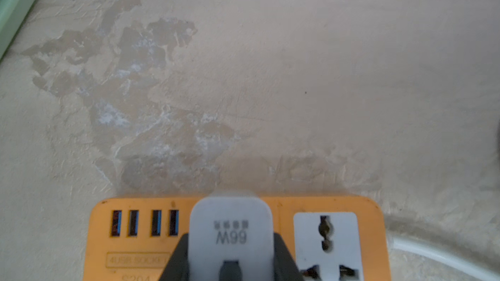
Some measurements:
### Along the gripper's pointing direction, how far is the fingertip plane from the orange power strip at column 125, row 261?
That'd be 0.7 in.

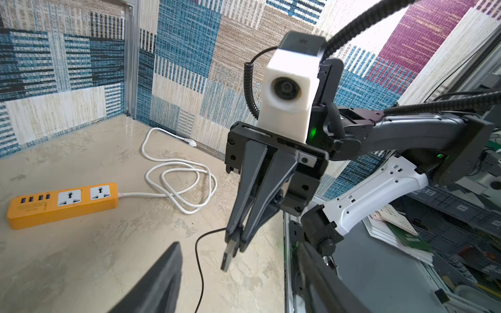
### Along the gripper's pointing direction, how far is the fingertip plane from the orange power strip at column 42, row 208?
That'd be 7.3 in.

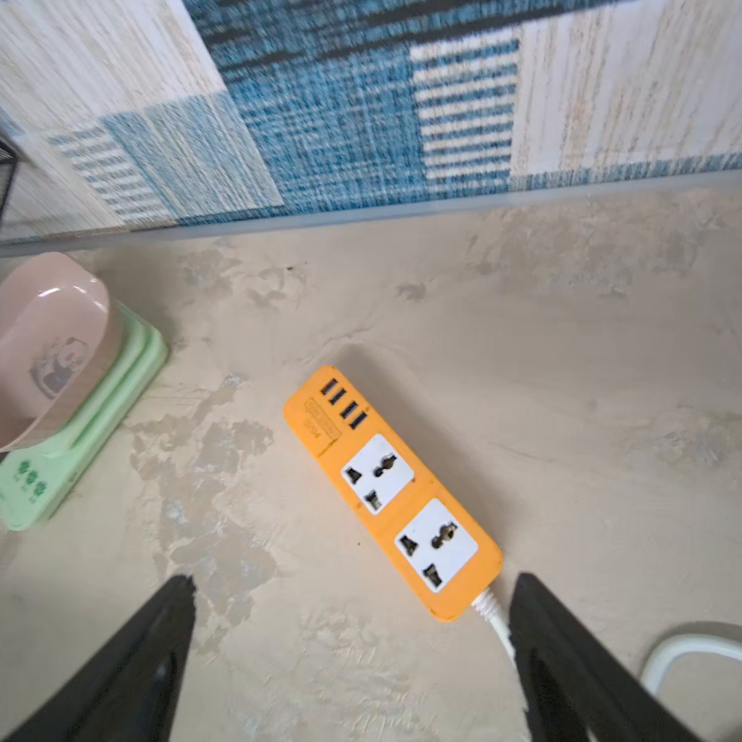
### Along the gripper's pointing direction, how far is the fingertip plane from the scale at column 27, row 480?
That'd be 8.0 in.

